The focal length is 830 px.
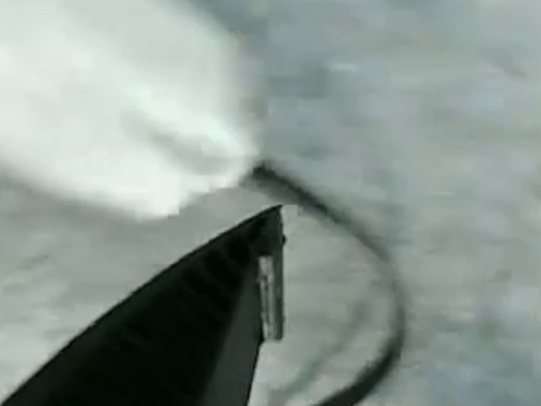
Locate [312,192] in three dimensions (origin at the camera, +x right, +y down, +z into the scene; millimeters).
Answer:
(8, -2, 152)

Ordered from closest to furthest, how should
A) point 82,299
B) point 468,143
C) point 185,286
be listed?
point 185,286 < point 468,143 < point 82,299

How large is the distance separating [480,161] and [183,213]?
5.5 centimetres

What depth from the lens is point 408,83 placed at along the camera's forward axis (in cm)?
13.5

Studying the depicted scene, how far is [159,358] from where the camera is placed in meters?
0.100

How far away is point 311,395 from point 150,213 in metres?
0.071

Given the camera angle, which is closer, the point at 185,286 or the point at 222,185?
the point at 185,286

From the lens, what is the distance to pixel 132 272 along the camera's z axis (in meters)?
0.163

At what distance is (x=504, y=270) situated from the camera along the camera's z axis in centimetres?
17.3

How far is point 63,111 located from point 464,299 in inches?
3.69

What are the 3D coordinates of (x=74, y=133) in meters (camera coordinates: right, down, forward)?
(-0.032, -0.011, 0.138)

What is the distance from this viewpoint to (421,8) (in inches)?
4.92

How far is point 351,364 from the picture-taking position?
0.630ft

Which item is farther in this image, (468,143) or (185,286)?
(468,143)

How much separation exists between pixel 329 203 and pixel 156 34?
0.048 metres

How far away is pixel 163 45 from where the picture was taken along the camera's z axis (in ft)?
0.415

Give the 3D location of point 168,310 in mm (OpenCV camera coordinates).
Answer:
(-13, 13, 108)

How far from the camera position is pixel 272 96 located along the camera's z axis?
135 millimetres

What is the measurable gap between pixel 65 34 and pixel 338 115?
0.149ft

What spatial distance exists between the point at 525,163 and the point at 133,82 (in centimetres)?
7.2

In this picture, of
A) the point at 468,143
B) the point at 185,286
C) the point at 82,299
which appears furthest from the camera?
the point at 82,299

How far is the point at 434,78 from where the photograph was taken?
135 millimetres
